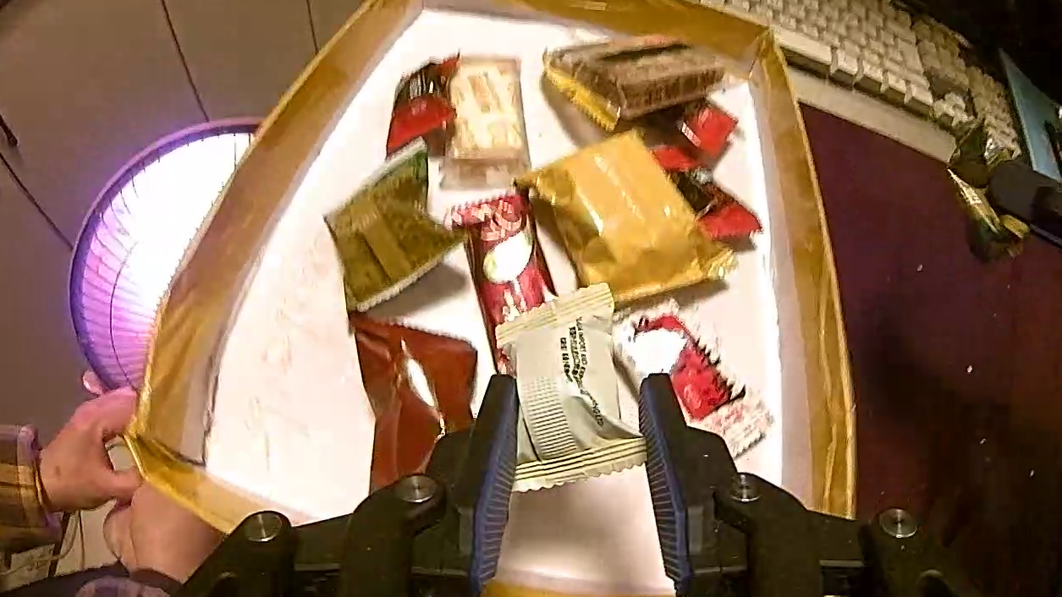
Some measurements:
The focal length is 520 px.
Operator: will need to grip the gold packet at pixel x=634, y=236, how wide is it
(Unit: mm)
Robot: 50
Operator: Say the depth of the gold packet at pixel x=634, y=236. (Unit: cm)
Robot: 19.1
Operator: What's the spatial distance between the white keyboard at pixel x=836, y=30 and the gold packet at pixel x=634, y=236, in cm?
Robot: 27.8
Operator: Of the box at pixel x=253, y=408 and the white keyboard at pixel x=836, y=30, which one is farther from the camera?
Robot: white keyboard
